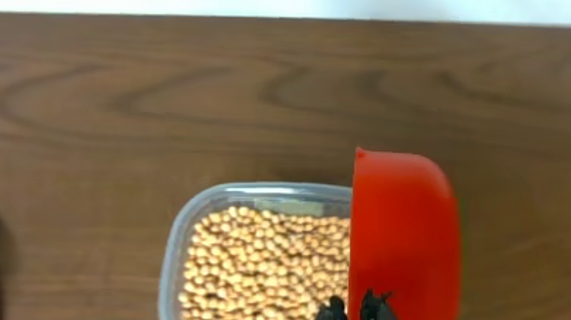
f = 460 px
The camera sees the spot at pixel column 556, row 201 at a depth of 0.371 m.
Along the camera's viewing axis, the spot at pixel column 350, row 174 is 0.394 m out.
The front-to-back separation from the spot at pixel column 536, row 293 back to the spot at pixel column 242, row 139 is 0.077 m.
Along the camera's viewing axis, the spot at pixel column 549, row 108 is 0.414 m out.
Seen from the camera, the spot at pixel column 102, row 201 lies at a depth of 0.394 m.
The distance separating the spot at pixel column 536, row 293 and the spot at pixel column 549, row 108 is roughly 0.182 m.
The photo places the spot at pixel column 58, row 119 at a depth of 0.433 m.
